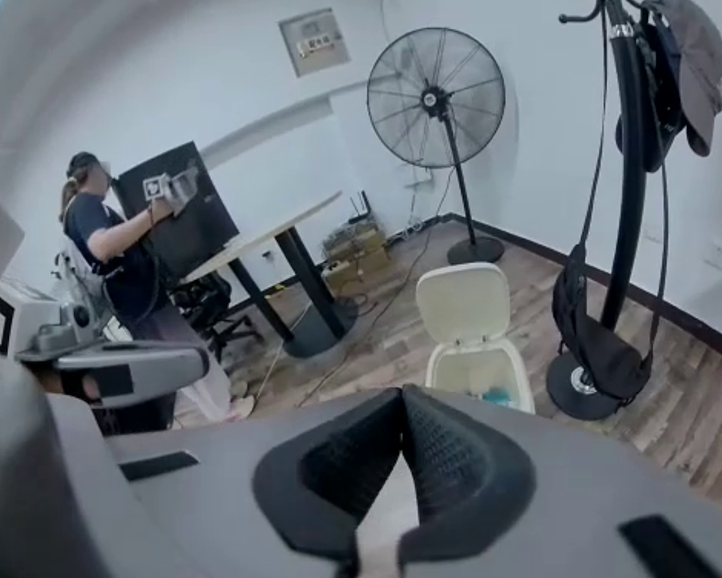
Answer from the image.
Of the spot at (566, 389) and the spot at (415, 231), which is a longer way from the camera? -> spot at (415, 231)
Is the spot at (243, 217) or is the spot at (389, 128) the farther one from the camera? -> spot at (243, 217)
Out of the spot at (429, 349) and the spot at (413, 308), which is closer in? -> spot at (429, 349)
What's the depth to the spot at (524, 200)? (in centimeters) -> 129
